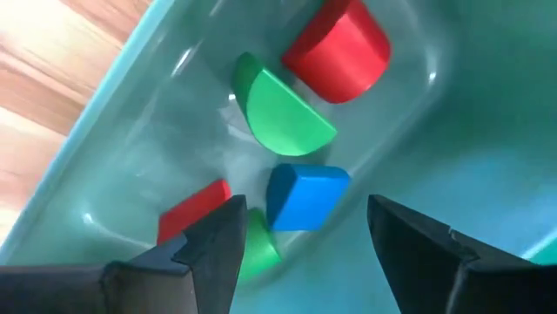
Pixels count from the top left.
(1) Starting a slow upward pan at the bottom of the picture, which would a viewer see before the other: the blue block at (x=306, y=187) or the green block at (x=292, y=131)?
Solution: the blue block
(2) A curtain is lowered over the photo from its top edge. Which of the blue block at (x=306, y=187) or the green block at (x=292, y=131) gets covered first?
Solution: the green block
